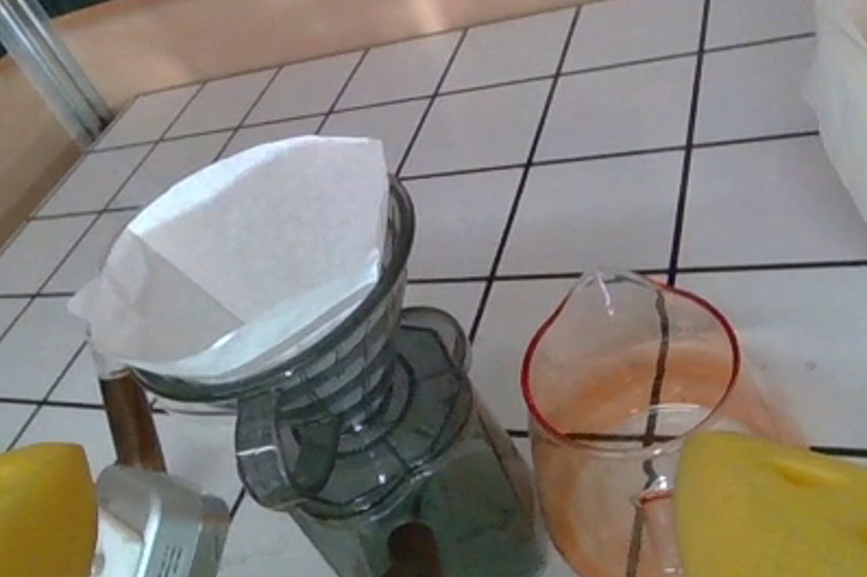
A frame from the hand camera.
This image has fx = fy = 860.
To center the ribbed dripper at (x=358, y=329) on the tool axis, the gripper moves 3 millimetres left and 78 millimetres down.
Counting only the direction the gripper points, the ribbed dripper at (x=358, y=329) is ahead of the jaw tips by 131 millimetres.
